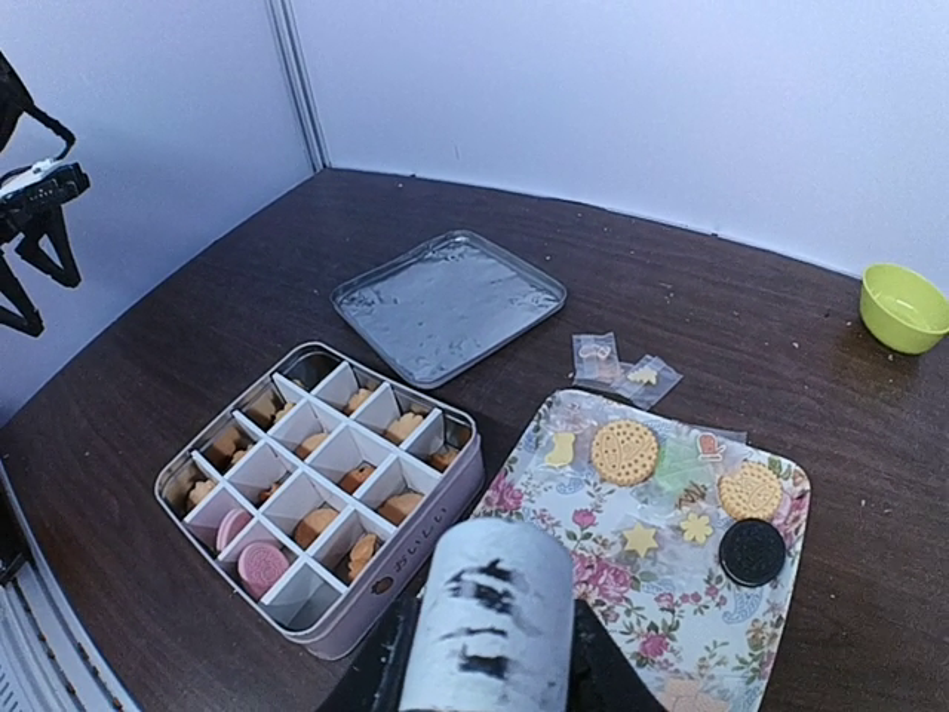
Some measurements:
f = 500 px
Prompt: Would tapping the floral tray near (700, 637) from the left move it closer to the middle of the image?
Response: no

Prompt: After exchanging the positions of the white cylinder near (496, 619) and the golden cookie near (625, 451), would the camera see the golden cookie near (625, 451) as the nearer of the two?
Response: yes

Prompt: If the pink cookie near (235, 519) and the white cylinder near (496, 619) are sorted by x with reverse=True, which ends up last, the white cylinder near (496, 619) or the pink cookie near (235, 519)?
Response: the pink cookie

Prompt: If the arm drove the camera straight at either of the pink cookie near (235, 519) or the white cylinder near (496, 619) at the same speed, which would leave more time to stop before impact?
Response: the pink cookie

